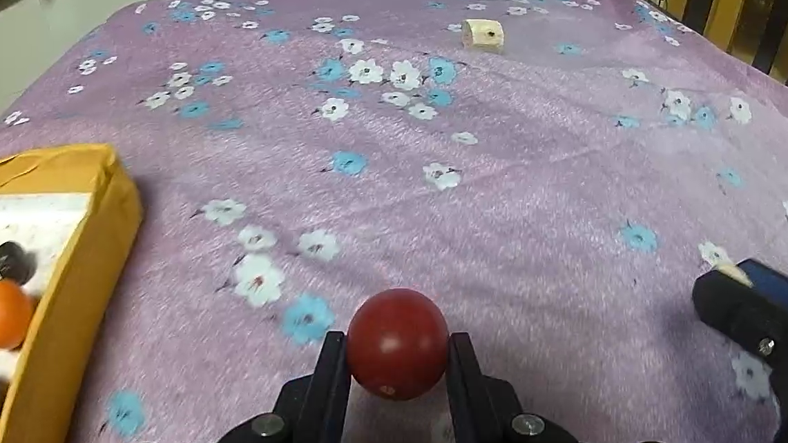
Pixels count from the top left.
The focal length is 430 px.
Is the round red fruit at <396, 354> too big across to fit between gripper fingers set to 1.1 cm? Yes.
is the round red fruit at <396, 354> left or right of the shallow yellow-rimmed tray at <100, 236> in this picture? Right.
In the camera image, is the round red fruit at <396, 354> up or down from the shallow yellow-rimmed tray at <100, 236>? Down.
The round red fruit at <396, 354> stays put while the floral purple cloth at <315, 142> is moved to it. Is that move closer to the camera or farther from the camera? Closer.
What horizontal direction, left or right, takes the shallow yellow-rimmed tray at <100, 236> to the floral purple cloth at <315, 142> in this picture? Right.
